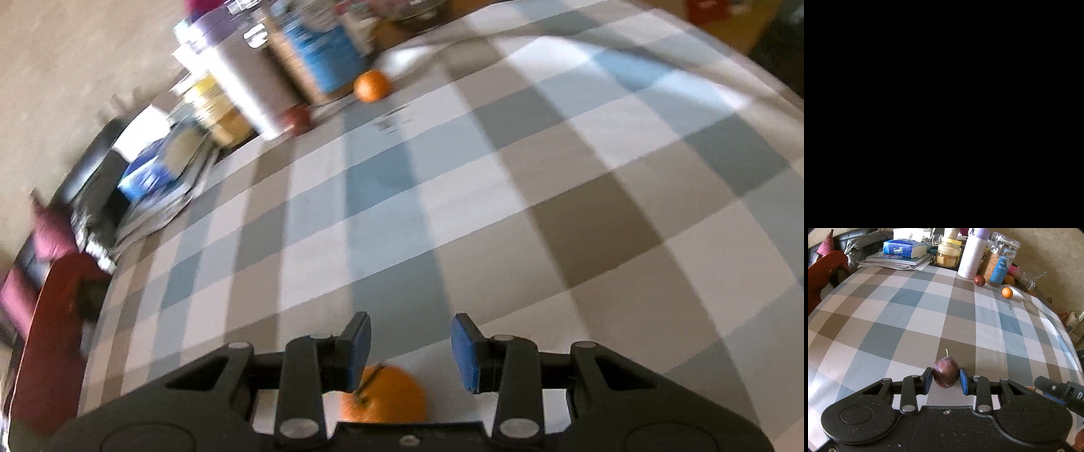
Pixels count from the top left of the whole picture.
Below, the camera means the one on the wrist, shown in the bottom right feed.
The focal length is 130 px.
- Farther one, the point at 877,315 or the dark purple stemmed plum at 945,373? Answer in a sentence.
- The point at 877,315 lies farther out.
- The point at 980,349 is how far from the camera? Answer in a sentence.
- The point at 980,349 sits about 21.8cm away.
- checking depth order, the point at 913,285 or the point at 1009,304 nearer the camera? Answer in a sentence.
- Pretty sure it's the point at 913,285.
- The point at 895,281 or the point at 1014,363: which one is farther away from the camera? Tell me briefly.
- The point at 895,281, by depth.
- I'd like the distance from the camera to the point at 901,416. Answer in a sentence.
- The camera is 5.4cm from the point at 901,416.
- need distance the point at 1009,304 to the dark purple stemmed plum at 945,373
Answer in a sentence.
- The distance is about 32.4cm.
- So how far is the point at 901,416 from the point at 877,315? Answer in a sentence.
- It's about 21.7cm.
